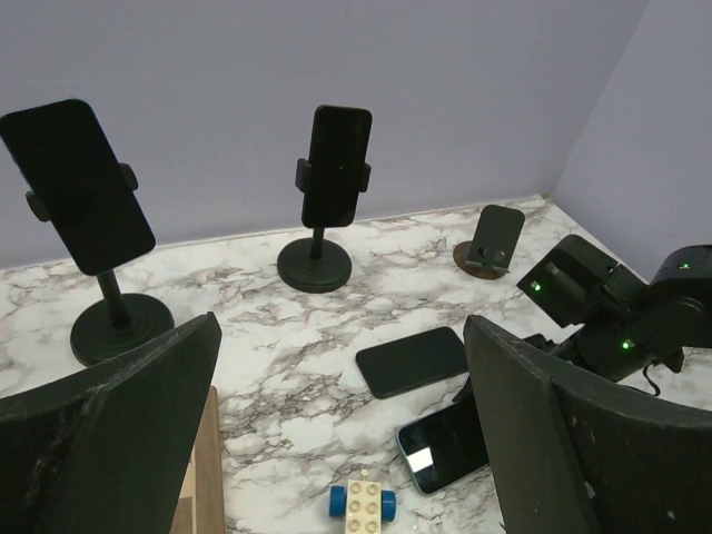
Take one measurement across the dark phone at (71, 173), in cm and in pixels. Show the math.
Actual size: about 14.6 cm
Edges: (38, 107), (117, 266)
Size in pixels = sqrt((117 - 38)^2 + (266 - 107)^2) = 178 px
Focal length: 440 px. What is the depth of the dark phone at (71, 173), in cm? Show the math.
Depth = focal length * actual size / size in pixels = 440 * 14.6 / 178 = 36.1 cm
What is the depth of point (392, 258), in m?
0.71
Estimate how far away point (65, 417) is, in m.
0.07
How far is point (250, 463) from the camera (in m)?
0.44
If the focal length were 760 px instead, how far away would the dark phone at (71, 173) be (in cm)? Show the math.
Depth = focal length * actual size / size in pixels = 760 * 14.6 / 178 = 62.3 cm
